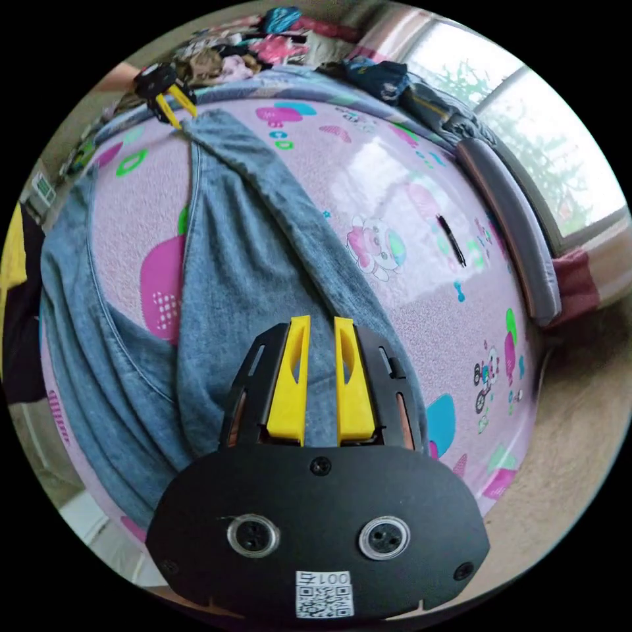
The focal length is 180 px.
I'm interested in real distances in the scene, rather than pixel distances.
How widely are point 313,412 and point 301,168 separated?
0.439m

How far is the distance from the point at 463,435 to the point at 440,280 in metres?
0.385

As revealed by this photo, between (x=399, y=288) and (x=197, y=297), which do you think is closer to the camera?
(x=197, y=297)

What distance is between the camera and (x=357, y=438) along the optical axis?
0.059 metres

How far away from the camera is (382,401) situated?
6.8cm

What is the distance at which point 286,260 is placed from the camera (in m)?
0.259

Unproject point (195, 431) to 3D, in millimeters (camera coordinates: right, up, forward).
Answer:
(-158, -140, 185)

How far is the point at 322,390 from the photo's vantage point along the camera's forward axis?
245 mm

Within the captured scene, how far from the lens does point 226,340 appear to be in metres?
0.218

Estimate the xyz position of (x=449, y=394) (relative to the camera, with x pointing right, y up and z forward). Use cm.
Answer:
(28.1, -15.1, 31.6)

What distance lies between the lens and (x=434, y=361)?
0.314 meters

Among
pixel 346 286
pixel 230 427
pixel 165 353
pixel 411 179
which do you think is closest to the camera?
pixel 230 427

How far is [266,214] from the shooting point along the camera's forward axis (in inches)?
10.17

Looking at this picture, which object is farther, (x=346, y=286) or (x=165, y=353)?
(x=346, y=286)

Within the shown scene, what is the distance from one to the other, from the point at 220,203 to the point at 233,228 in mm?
61

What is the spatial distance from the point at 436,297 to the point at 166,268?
19.10 inches

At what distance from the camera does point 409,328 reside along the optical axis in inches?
12.06

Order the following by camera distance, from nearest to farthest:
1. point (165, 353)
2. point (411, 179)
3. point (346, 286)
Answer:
1. point (165, 353)
2. point (346, 286)
3. point (411, 179)

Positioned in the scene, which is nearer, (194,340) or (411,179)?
(194,340)

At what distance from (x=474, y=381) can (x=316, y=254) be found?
0.474 metres

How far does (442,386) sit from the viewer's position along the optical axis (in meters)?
0.313

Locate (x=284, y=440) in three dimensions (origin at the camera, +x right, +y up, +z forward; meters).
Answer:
(-0.012, -0.043, 0.059)

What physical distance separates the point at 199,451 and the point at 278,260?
289 millimetres
